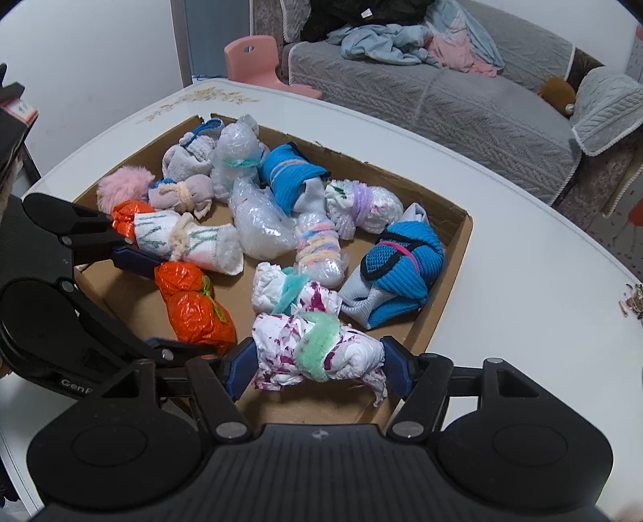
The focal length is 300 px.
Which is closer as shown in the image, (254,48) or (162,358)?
(162,358)

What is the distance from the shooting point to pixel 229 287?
212 millimetres

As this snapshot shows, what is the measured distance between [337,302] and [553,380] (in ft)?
0.631

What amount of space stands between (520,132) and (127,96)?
1527 millimetres

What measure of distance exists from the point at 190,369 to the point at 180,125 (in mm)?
298

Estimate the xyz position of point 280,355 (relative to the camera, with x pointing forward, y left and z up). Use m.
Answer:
(0.123, 0.017, -0.034)

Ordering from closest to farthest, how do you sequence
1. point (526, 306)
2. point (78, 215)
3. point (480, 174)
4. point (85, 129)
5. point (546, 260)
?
1. point (78, 215)
2. point (526, 306)
3. point (546, 260)
4. point (480, 174)
5. point (85, 129)

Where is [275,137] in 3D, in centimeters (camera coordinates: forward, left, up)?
(26.9, 4.4, 13.6)

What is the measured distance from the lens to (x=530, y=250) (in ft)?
0.826

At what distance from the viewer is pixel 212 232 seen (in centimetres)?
19.7

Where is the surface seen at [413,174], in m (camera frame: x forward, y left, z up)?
(0.306, -0.104, 0.112)

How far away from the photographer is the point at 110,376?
9.3cm

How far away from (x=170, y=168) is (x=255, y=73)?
96.1 cm

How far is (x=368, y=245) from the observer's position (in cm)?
23.4

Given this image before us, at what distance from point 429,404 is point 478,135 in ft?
3.239

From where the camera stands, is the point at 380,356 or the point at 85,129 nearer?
the point at 380,356

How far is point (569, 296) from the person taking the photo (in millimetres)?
220

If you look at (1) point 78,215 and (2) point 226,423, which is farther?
(1) point 78,215

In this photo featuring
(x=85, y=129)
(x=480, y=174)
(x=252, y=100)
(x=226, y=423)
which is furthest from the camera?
(x=85, y=129)

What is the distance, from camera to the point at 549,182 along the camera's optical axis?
0.713m

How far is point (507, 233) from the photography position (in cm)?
26.4

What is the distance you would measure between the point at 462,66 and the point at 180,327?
4.127 ft

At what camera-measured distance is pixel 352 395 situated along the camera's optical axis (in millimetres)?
171
